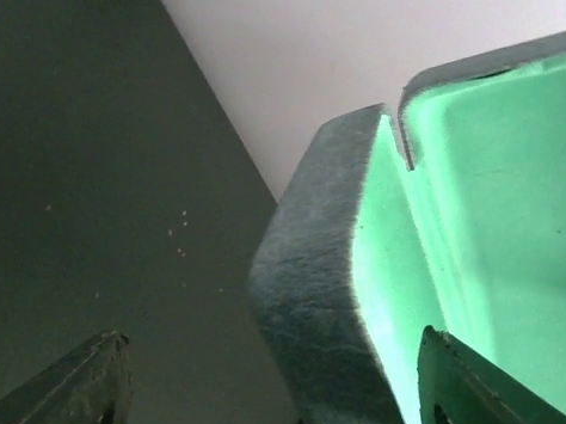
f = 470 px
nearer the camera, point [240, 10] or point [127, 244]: point [127, 244]
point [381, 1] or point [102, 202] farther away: point [381, 1]
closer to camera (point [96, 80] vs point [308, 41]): point [96, 80]
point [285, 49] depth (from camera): 731 millimeters
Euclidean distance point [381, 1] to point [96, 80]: 417 millimeters
